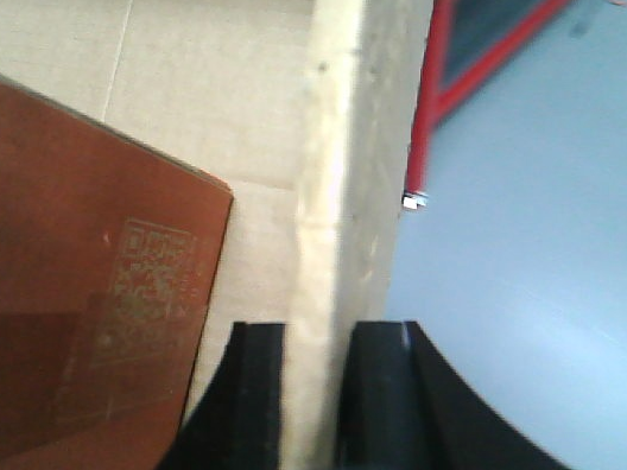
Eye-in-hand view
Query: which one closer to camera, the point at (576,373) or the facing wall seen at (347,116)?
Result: the facing wall seen at (347,116)
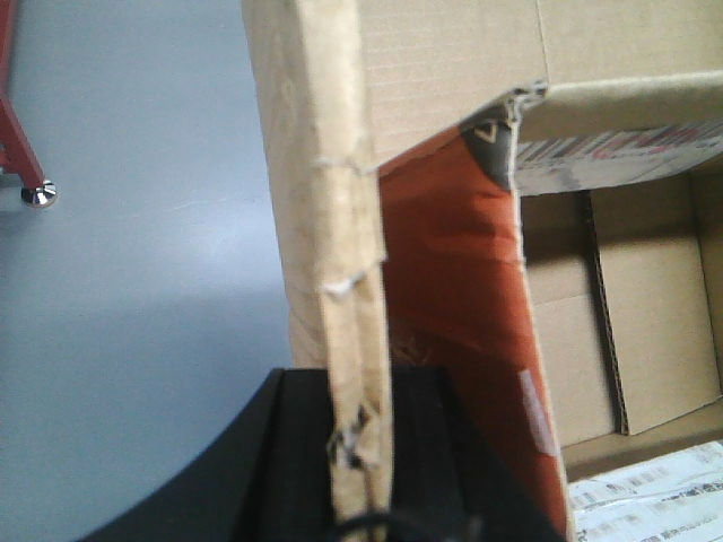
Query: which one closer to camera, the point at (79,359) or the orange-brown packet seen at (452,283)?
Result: the orange-brown packet seen at (452,283)
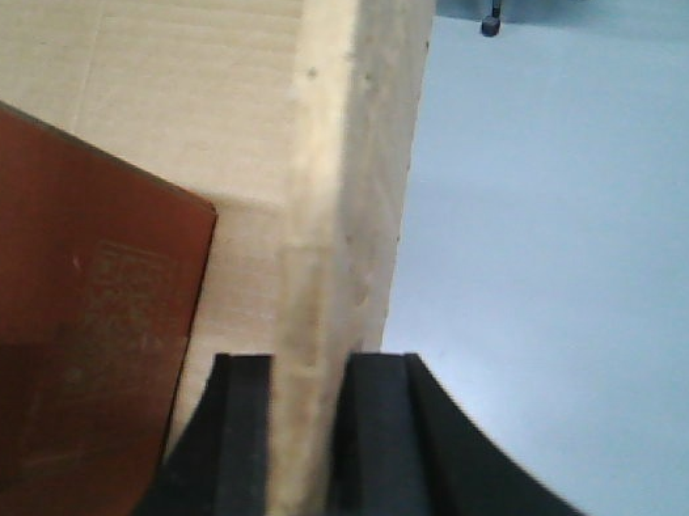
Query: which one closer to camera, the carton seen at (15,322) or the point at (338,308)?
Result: the point at (338,308)
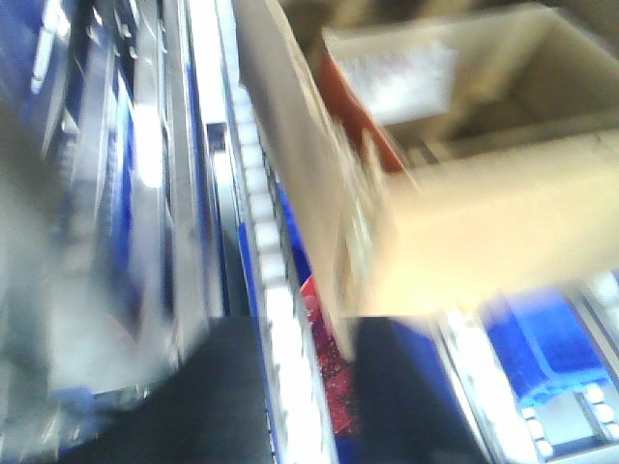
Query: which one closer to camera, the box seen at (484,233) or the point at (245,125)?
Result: the box seen at (484,233)
